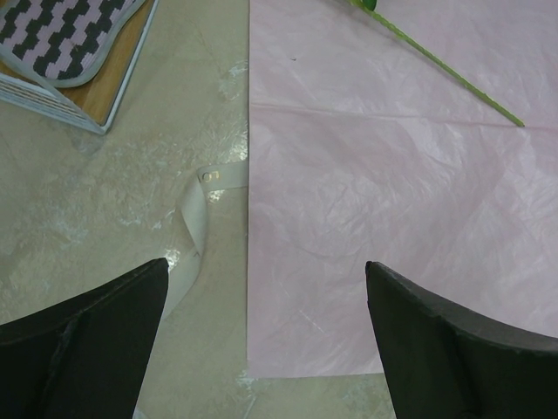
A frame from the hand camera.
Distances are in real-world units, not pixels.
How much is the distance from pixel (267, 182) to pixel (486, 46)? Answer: 0.306 m
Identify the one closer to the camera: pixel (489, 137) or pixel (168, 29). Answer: pixel (168, 29)
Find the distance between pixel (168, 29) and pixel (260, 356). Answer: 0.333 m
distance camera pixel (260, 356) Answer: 0.329 m
